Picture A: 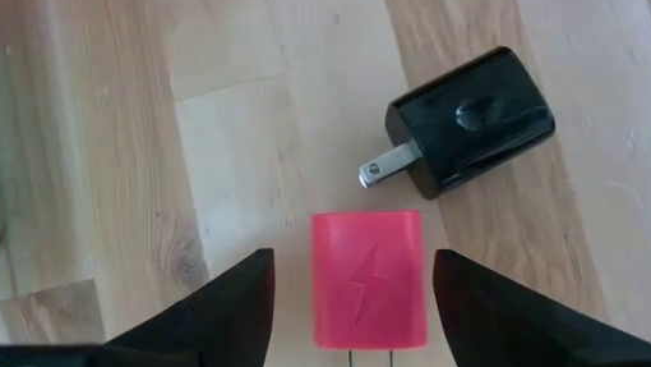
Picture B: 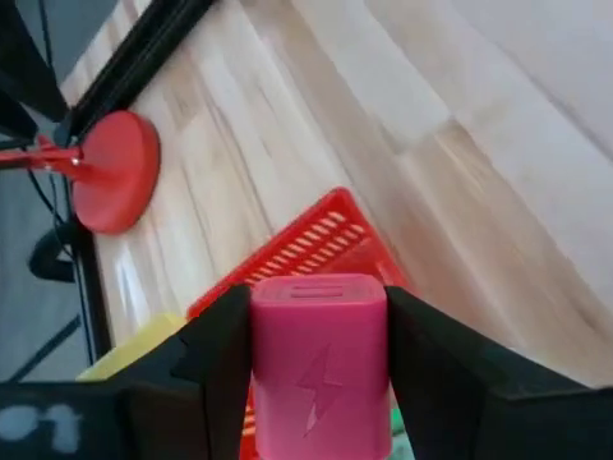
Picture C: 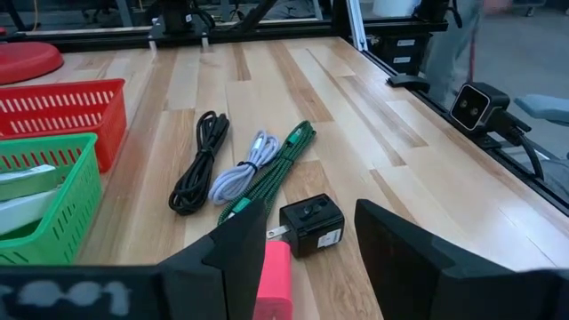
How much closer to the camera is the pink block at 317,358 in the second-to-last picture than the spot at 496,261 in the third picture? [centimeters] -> 12.2 cm
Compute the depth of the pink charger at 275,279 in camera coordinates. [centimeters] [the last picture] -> ~16.7 cm
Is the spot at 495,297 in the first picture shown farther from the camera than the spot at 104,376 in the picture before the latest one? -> No
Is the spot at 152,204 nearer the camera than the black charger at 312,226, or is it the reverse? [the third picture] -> The black charger at 312,226
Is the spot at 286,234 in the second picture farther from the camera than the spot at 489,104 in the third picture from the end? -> Yes
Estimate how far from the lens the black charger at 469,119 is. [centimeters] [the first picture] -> ~11.9 cm
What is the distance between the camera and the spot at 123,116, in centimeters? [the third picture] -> ~33.3 cm
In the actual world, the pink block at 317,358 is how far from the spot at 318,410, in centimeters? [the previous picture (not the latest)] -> ~1.2 cm
